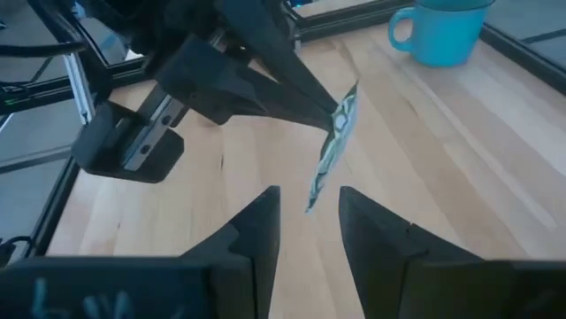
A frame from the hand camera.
More than 85 centimetres between the camera and the point at (315, 131)? Return a boolean. False
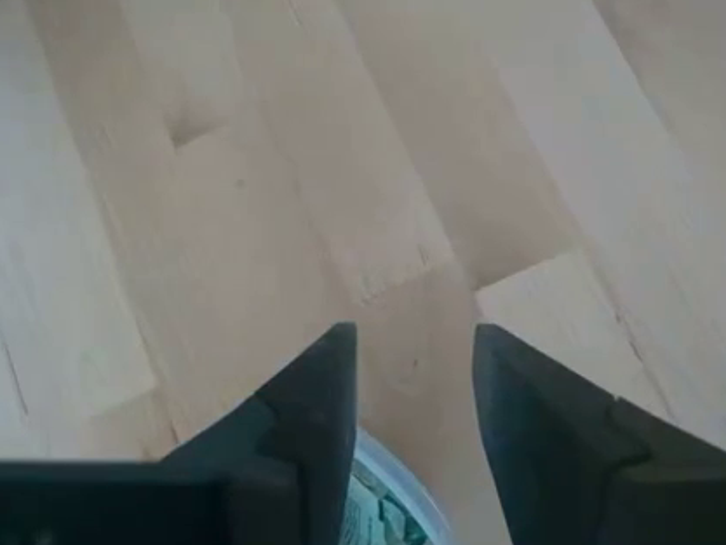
More than 13 centimetres between the camera and the point at (256, 192)? Return a boolean. True
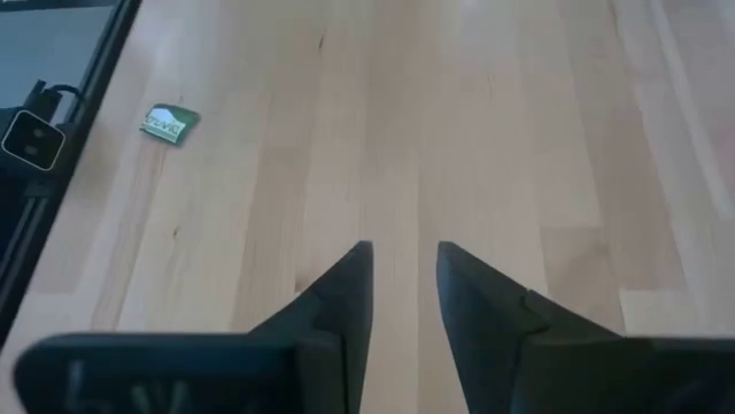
More than 60 centimetres between the camera and the point at (360, 131)? Return a boolean. False
